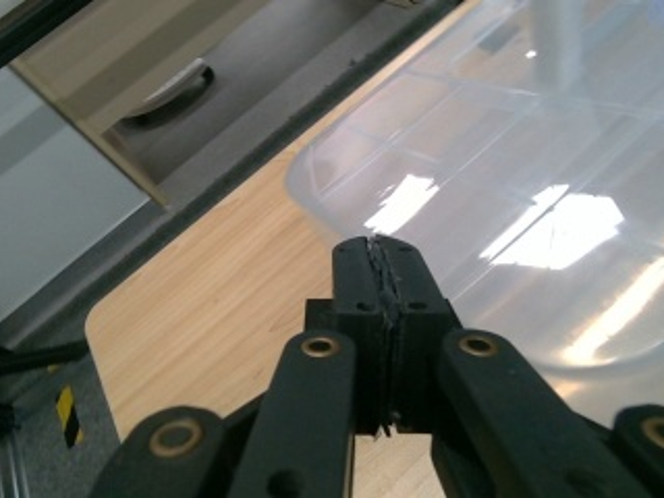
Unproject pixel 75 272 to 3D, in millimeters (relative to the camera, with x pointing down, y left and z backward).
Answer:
(77, 828, -1435)

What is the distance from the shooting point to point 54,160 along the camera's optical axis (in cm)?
124.9

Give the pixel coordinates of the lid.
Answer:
(557, 208)

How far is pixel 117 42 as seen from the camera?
121.1cm

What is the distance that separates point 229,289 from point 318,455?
39.9 cm

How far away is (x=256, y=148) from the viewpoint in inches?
60.63

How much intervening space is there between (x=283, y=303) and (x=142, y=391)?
153 millimetres

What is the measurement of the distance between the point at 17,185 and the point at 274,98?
2.879ft

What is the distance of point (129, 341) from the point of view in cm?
44.5

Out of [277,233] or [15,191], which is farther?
[15,191]

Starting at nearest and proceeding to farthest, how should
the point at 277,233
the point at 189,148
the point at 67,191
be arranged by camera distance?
the point at 277,233
the point at 67,191
the point at 189,148

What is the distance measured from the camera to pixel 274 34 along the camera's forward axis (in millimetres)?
1913

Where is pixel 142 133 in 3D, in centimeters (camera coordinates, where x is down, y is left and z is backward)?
(-48.0, 79.1, -185.8)

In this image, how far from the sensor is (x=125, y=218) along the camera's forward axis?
146.6 centimetres

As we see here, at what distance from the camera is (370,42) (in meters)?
1.63

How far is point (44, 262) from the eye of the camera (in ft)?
4.54

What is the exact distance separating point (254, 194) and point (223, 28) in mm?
1077

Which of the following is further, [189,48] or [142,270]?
[189,48]
